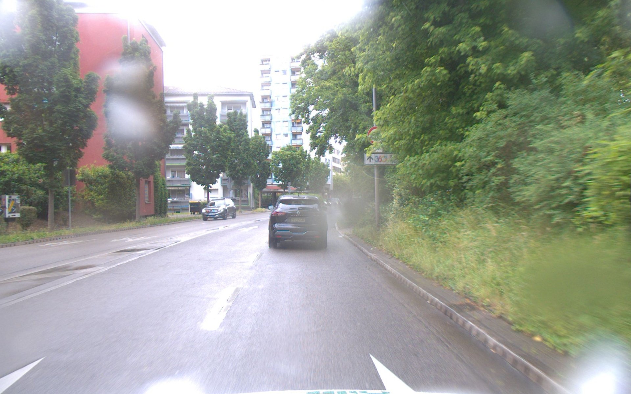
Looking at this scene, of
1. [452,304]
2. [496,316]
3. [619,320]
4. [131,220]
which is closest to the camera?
[619,320]

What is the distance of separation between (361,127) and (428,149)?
12214 millimetres

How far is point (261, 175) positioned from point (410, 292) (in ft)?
199

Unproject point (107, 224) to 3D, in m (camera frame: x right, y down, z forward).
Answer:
(-14.22, 1.92, 35.41)

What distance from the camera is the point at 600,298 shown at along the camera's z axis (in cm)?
526

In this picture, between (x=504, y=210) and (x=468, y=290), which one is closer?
(x=468, y=290)

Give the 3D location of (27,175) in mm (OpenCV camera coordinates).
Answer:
(-16375, -975, 29662)

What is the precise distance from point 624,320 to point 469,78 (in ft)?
34.1

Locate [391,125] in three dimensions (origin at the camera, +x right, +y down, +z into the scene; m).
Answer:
(2.11, -1.95, 15.87)

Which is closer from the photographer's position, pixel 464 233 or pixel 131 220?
pixel 464 233

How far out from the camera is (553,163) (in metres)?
7.97

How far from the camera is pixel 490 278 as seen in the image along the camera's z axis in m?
7.33

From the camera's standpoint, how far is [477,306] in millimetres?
7119

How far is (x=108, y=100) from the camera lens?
33.0 meters

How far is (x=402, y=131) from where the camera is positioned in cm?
1439

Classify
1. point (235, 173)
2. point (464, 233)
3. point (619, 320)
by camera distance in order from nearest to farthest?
1. point (619, 320)
2. point (464, 233)
3. point (235, 173)

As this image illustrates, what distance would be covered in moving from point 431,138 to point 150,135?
23.5 metres

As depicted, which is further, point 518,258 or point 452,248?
point 452,248

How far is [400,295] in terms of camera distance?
28.9 ft

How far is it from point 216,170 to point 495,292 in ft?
141

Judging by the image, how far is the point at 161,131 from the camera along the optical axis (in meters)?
33.7

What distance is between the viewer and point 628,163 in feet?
16.0

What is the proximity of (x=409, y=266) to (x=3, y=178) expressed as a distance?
82.6 feet
